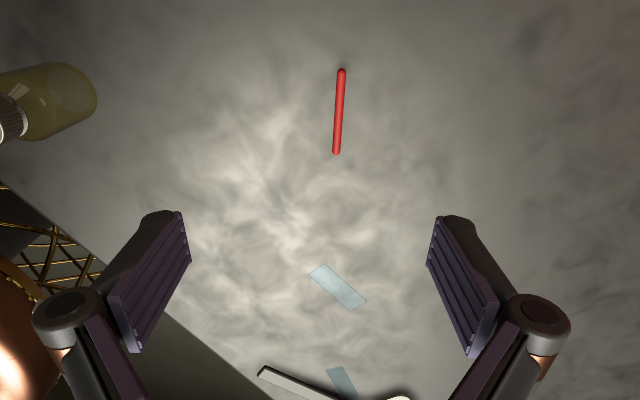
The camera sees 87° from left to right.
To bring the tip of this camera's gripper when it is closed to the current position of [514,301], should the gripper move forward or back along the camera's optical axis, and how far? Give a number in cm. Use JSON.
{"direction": "back", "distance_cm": 4.5}

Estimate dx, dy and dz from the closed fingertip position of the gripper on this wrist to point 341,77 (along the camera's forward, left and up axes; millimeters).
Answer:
(155, -23, 120)

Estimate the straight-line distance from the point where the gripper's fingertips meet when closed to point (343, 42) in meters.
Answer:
0.212

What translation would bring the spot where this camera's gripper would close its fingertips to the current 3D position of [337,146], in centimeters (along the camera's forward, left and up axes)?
(18.7, -2.1, 6.6)

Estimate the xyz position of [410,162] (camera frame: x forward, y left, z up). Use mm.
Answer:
(341, -91, 38)

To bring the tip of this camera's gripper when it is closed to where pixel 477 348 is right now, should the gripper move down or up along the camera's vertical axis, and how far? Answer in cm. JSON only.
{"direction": "down", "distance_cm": 2.9}

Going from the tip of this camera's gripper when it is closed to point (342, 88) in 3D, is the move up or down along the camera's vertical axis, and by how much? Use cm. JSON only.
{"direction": "up", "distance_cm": 11.2}

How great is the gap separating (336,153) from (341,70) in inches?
2.98

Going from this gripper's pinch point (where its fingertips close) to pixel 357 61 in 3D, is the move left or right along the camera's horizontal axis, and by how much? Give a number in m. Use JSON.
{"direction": "right", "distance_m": 0.037}

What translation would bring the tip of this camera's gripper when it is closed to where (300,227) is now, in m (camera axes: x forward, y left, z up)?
(0.247, 0.018, -0.016)

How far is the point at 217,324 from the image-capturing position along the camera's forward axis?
1.532 ft

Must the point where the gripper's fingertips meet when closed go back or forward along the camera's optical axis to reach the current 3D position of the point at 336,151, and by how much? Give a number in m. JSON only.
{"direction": "forward", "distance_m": 0.190}

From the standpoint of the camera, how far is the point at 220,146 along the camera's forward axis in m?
0.334

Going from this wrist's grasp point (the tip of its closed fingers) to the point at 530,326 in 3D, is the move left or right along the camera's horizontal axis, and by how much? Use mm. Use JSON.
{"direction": "right", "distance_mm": 57}

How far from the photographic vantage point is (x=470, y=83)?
0.990 ft

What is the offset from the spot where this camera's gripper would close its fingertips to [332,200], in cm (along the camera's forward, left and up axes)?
(22.9, -1.8, 1.4)

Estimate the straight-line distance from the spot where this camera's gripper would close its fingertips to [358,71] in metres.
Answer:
0.210

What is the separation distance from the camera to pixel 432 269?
0.131 m
